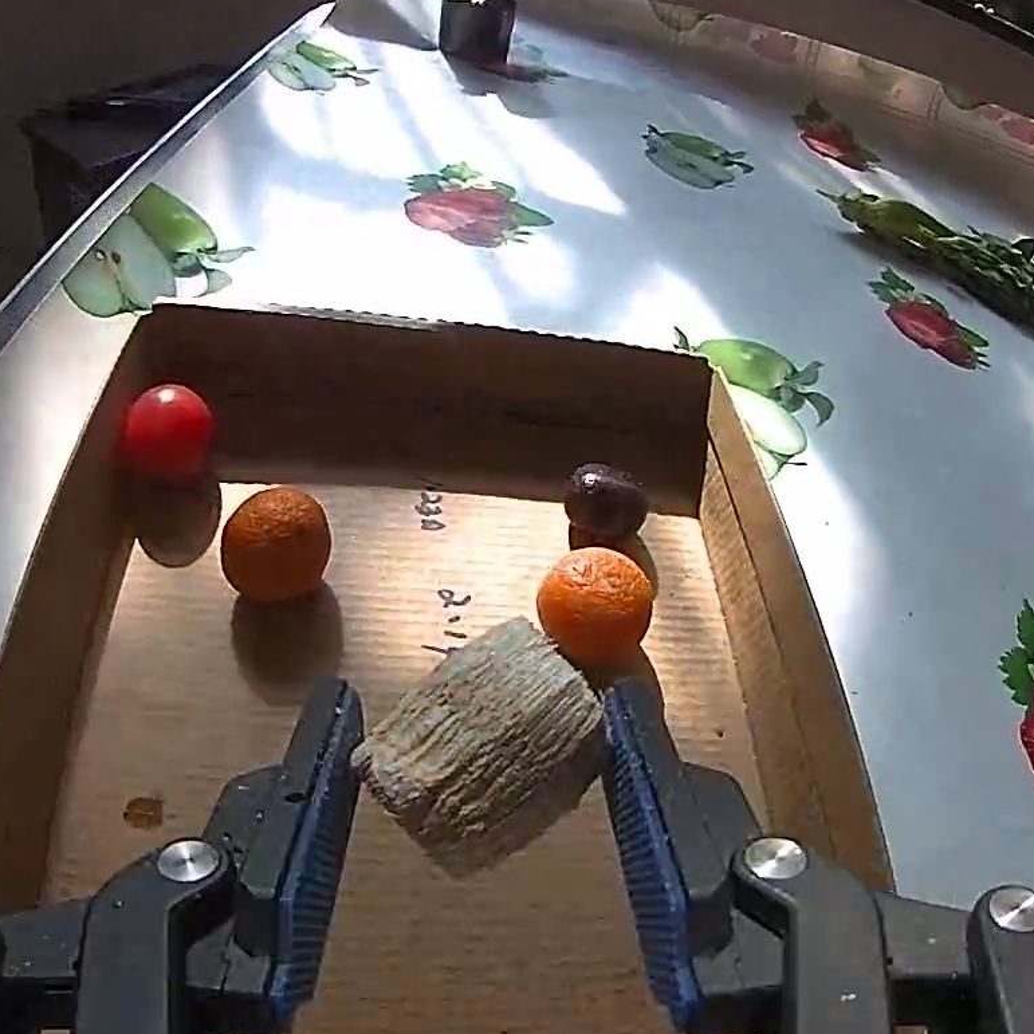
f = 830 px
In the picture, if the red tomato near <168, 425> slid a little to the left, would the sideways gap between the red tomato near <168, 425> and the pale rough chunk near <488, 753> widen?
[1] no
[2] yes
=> [2] yes
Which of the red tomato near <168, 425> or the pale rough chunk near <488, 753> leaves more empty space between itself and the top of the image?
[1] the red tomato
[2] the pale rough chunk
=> [2] the pale rough chunk
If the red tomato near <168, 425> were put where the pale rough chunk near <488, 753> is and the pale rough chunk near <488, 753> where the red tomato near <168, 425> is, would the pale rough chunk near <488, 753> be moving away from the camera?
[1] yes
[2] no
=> [1] yes
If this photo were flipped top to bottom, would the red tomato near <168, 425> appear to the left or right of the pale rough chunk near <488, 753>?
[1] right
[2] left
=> [2] left
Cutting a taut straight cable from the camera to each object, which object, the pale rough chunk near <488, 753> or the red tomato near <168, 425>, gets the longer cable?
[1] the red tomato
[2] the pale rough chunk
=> [1] the red tomato
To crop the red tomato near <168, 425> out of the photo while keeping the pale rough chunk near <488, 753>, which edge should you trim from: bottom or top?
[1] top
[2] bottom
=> [1] top
